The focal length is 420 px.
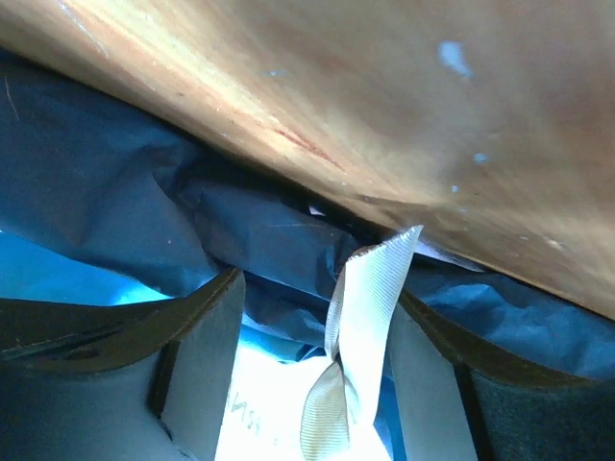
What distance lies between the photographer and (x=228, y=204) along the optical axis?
0.581 ft

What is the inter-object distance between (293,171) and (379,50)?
0.346 ft

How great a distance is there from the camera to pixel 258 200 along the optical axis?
180 millimetres

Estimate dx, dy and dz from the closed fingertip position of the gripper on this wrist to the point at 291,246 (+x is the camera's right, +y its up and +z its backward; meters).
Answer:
(-0.008, 0.014, -0.022)

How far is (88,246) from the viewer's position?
15.7cm

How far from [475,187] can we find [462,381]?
0.128ft

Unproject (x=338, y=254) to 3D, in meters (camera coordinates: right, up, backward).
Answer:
(0.013, -0.010, -0.175)

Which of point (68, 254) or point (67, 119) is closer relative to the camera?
point (68, 254)

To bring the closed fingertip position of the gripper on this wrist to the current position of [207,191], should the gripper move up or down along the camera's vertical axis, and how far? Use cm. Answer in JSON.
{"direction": "up", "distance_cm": 3.7}

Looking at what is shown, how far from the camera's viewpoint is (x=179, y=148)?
0.592ft

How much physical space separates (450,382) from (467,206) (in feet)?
0.14

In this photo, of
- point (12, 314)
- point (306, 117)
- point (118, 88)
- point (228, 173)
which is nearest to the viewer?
point (306, 117)

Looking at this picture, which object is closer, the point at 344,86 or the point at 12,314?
the point at 344,86

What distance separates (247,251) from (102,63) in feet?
0.28

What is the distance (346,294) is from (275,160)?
0.186 feet

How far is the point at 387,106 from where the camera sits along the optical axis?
0.07 metres

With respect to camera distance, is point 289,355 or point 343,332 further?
point 289,355

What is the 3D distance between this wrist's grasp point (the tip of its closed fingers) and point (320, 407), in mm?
49

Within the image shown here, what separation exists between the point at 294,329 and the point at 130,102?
4.84 inches

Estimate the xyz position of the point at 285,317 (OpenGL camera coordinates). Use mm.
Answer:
(-9, -36, -171)

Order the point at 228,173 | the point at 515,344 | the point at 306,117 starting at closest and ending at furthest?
the point at 306,117
the point at 515,344
the point at 228,173

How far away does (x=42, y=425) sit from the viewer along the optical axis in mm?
50

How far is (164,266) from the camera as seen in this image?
15.9 centimetres

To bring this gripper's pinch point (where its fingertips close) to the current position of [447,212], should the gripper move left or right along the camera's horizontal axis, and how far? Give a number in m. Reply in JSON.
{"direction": "right", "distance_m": 0.037}

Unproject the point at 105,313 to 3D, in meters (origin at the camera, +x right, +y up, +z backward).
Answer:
(-0.065, -0.027, -0.134)

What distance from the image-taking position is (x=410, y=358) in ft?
0.35

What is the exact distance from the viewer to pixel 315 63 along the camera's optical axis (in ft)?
0.22
